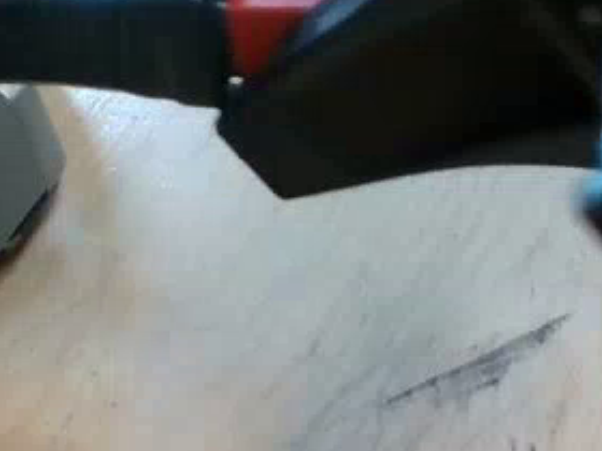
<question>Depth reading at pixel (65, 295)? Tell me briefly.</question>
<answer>40.1 centimetres from the camera.</answer>
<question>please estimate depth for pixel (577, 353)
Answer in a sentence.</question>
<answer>It's roughly 40.0 centimetres from the lens.</answer>
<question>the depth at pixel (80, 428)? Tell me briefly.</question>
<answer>36.7 centimetres.</answer>
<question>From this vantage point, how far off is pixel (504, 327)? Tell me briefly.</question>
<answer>40.5 centimetres from the camera.</answer>
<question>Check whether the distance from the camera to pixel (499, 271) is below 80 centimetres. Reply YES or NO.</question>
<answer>YES</answer>
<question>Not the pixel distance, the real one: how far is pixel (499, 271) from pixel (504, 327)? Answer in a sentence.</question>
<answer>I'd say 2.4 centimetres.</answer>
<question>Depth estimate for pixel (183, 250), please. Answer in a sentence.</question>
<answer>Pixel (183, 250) sits about 41.9 centimetres away.</answer>
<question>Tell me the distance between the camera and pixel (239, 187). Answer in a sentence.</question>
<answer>It's about 44.2 centimetres away.</answer>
